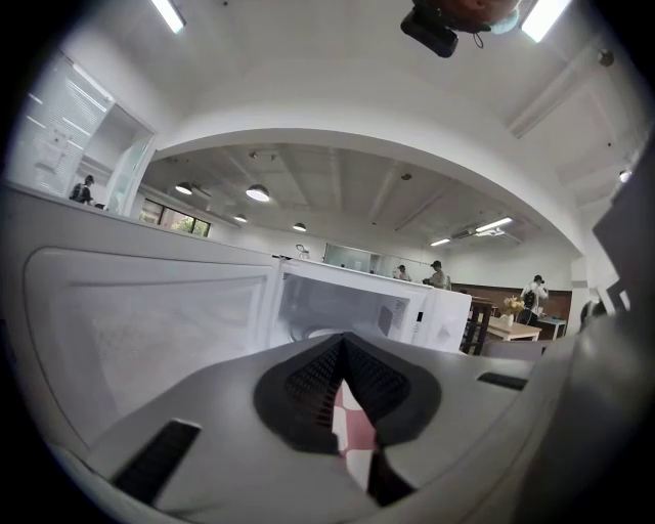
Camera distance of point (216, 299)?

about 6.1in

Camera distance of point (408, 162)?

about 46.9in

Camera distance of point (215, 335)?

about 6.2in

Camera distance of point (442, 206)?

about 112.1in

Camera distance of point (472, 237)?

about 138.0in

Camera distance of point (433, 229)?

about 152.6in

